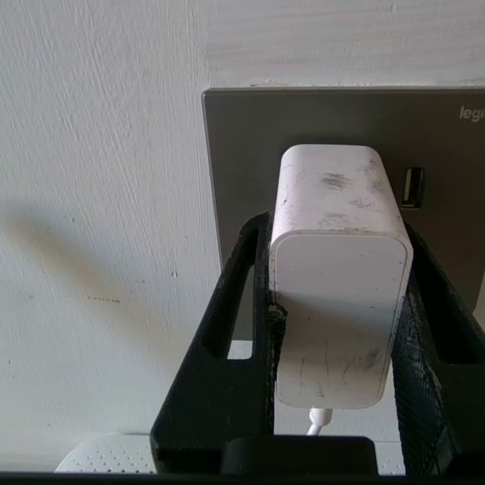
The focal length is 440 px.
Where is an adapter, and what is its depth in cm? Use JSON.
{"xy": [337, 269], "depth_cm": 8.7}
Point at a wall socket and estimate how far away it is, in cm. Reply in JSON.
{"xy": [463, 155], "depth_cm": 11.4}
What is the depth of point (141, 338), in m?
0.17
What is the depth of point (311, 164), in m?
0.10
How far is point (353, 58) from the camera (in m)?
0.12
